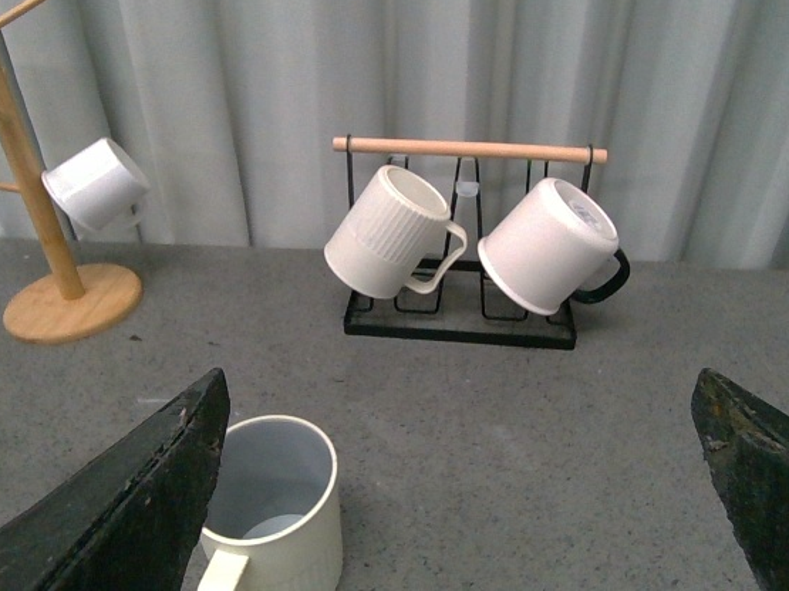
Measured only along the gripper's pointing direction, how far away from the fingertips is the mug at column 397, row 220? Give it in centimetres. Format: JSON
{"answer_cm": 35.1}
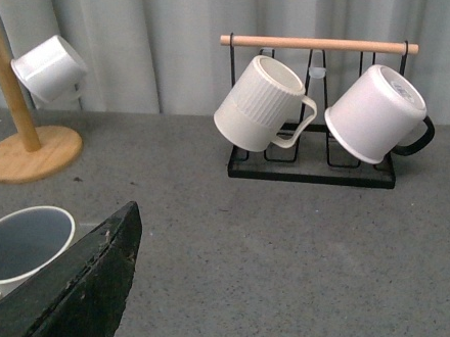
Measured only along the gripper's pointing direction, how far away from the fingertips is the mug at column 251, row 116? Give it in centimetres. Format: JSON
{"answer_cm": 34.8}
